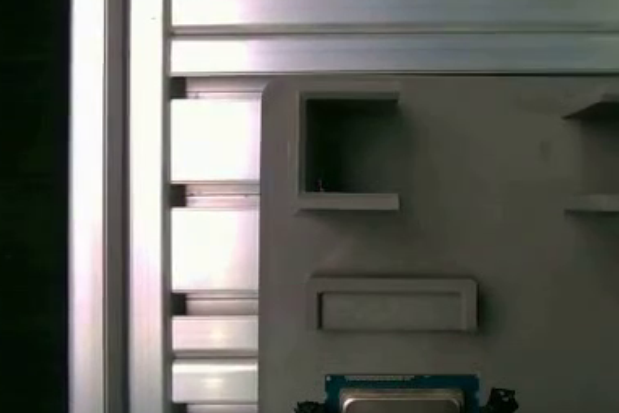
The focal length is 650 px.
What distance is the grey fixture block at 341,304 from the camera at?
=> 22.1 cm
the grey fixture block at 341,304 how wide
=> 1.8 cm
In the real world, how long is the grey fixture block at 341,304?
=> 5.7 cm
